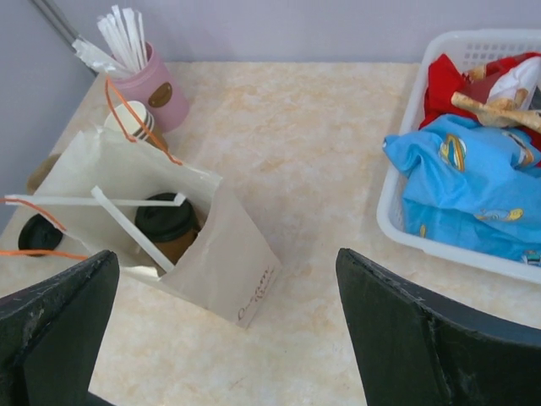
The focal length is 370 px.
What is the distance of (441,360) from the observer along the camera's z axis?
79 mm

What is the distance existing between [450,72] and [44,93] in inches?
34.43

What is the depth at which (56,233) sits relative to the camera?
700 millimetres

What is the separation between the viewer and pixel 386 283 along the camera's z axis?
0.354ft

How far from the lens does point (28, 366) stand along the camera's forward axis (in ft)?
0.253

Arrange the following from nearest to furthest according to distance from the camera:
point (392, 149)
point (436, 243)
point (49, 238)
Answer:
1. point (436, 243)
2. point (392, 149)
3. point (49, 238)

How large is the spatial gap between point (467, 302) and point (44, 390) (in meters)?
0.515

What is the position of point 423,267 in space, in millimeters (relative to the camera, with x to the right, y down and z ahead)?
(209, 89, 522)

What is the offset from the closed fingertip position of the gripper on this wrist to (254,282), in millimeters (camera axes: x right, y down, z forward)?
(-5, 84, 340)

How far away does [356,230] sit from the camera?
0.569 meters

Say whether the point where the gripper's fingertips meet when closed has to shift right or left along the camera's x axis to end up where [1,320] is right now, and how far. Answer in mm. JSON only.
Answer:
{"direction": "left", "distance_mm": 39}

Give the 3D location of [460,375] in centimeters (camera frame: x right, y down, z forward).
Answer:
(3.6, 3.3, 7.3)

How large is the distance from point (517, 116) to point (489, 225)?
13.2cm

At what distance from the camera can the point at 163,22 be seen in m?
0.783

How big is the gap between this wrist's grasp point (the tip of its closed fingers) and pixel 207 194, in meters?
0.306

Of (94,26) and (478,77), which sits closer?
(478,77)

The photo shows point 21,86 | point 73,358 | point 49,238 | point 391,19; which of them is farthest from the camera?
point 21,86

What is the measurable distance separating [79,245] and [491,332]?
0.739 meters

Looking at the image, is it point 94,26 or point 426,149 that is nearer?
point 426,149

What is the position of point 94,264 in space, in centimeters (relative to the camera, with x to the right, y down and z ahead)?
(-6.0, 2.1, 11.8)

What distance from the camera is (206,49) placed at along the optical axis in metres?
0.819

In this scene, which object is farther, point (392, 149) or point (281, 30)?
point (281, 30)

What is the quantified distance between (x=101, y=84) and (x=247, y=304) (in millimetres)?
732

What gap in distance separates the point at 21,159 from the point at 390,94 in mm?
833

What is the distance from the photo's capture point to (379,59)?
716 mm

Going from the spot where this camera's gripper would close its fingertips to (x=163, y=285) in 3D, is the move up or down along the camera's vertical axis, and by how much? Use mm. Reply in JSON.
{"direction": "down", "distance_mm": 52}

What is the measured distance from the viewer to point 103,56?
0.618 metres
